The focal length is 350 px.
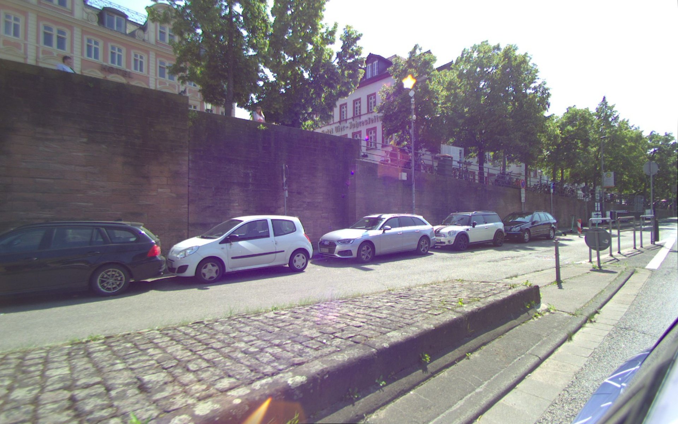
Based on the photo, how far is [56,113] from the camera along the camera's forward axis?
29.2 feet

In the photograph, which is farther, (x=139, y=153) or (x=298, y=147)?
(x=298, y=147)

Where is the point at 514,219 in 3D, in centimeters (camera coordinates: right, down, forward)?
(949, 59, 1846)

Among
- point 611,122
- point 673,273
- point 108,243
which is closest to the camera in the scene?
point 108,243

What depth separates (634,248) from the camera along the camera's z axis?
43.2 feet

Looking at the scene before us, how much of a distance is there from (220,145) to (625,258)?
1323cm

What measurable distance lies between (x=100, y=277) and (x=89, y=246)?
613 millimetres

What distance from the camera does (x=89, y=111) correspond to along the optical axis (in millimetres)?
9330

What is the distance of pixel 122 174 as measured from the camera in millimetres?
9766

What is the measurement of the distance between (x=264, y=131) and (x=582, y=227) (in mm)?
21034

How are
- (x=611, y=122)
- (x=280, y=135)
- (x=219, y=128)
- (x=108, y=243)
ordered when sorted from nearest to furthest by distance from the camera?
(x=108, y=243) → (x=219, y=128) → (x=280, y=135) → (x=611, y=122)

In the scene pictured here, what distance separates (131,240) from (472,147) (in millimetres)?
26489

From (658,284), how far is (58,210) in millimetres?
13689

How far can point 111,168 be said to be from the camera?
31.5 ft

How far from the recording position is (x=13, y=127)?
8.41 meters

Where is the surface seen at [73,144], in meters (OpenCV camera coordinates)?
(-6.79, -1.58, 9.10)

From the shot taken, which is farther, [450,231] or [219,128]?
[450,231]

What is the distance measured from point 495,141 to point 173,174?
70.6 feet

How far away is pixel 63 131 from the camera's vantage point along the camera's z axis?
8973 mm

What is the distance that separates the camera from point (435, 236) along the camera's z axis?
13.0 meters

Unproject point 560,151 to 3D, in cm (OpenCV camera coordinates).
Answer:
(1753, -418, 2715)

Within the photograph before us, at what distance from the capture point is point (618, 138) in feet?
98.3

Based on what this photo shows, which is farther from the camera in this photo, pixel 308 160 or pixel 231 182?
pixel 308 160
